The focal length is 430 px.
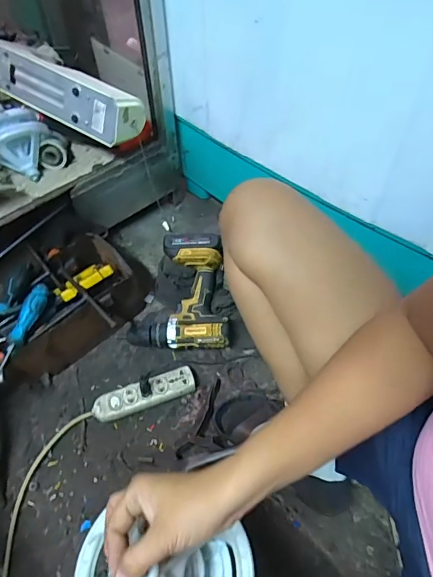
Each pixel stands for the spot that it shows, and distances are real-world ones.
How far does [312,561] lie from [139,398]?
36.5 cm

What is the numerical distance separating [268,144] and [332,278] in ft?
1.216

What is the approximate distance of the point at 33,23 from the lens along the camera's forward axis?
1026 millimetres

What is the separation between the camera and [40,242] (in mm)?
815

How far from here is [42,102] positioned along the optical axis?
31.42 inches

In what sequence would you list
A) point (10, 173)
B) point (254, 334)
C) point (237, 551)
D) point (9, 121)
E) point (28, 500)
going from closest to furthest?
point (237, 551) < point (254, 334) < point (28, 500) < point (9, 121) < point (10, 173)

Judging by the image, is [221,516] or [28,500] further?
[28,500]

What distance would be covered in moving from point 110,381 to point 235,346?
24.4 cm

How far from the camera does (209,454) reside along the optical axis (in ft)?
2.190

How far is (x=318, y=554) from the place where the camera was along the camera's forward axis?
2.107ft

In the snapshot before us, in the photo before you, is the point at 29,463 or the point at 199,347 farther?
the point at 199,347

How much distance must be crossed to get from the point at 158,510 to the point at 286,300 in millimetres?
285

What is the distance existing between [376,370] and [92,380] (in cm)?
57.0

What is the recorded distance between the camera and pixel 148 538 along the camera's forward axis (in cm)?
32.6

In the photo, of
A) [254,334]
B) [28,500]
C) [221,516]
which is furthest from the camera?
[28,500]

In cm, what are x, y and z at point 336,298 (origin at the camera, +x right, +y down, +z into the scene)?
(14.4, 1.2, 51.5)

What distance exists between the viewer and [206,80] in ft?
2.513

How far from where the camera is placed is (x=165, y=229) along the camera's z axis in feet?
3.377

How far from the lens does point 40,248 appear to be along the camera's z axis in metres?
0.819

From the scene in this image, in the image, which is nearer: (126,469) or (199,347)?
(126,469)

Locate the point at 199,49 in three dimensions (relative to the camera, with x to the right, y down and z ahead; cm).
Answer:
(-2.9, -41.0, 73.7)

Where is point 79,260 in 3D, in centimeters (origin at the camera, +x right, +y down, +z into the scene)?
(-28.1, -5.7, 88.0)

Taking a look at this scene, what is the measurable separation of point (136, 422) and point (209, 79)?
0.617 m
